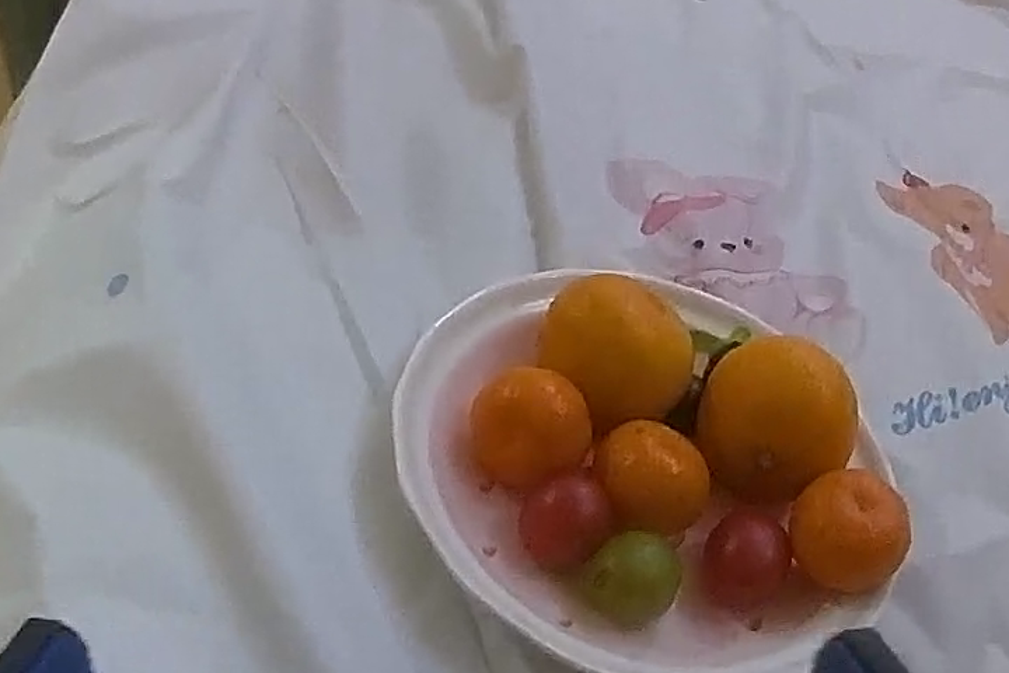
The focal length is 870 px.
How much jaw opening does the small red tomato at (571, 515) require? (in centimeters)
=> My estimate is 3.2 cm.
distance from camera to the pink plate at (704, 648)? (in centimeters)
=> It's about 27.3 cm away.
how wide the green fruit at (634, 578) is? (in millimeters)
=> 33 mm
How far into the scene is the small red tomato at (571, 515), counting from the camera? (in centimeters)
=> 28.5 cm, roughly.
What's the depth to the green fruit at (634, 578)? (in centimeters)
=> Estimated at 27.2 cm.
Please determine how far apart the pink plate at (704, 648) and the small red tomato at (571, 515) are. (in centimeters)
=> Best guess: 6.5 cm.
